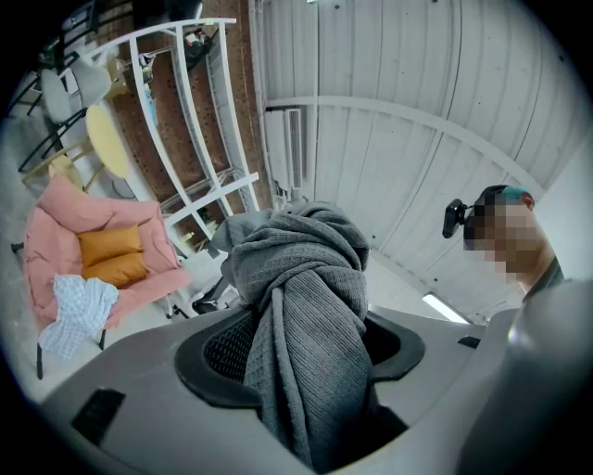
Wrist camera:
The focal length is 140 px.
Where along the depth axis is the surface at (x=386, y=140), counting from the camera, in m? Leave out the unit. -> 1.27
The surface at (x=400, y=260) from the surface at (x=338, y=109), distance, in m? Leave out the unit. -> 2.40
Check whether the surface at (x=271, y=160) lies at a greater depth than the surface at (x=338, y=109). -> yep
